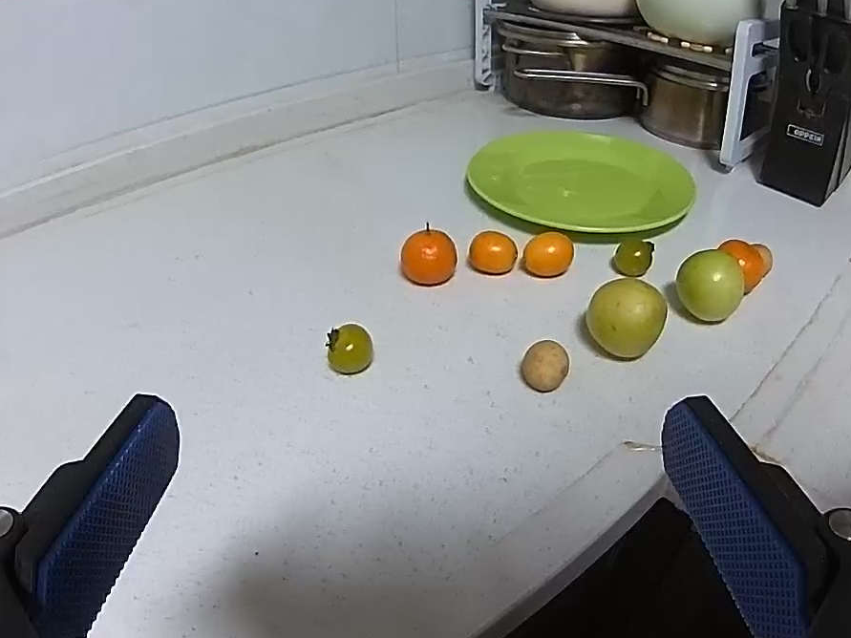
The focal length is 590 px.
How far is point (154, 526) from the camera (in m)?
0.245
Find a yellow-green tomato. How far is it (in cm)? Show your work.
Pixel: (626, 315)
Edges: (607, 353), (643, 281)
Span in pixels = sqrt((643 - 607)^2 + (353 - 281)^2) = 80 px
Physical span: about 4.8 cm
Depth = focal length * physical span / span in pixels = 590 * 4.8 / 80 = 35.4 cm
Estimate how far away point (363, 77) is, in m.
0.737
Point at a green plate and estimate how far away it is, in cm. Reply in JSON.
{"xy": [567, 181], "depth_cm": 55.8}
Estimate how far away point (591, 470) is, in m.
0.273
